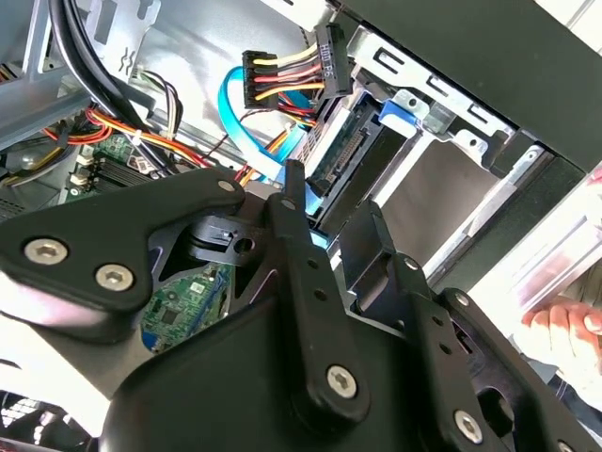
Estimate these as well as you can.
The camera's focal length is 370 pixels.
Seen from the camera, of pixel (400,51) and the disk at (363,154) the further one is the disk at (363,154).
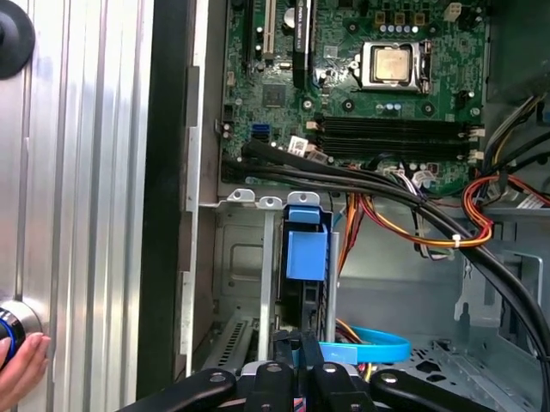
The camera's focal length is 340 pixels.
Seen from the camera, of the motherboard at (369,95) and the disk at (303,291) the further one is the motherboard.
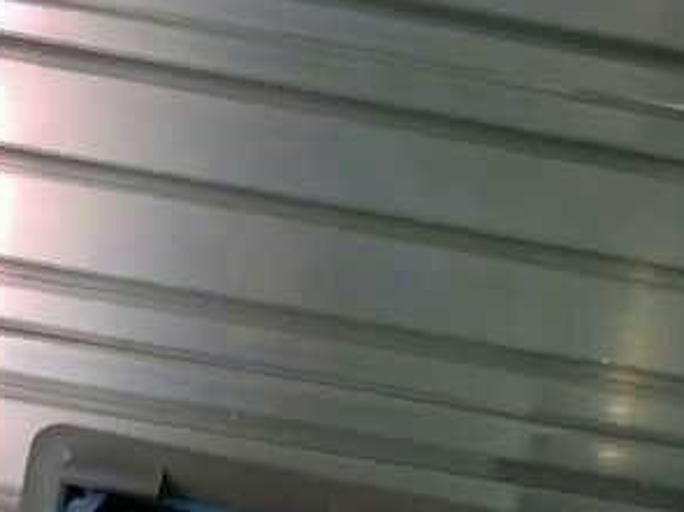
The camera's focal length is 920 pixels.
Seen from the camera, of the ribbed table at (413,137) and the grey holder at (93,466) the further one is the ribbed table.
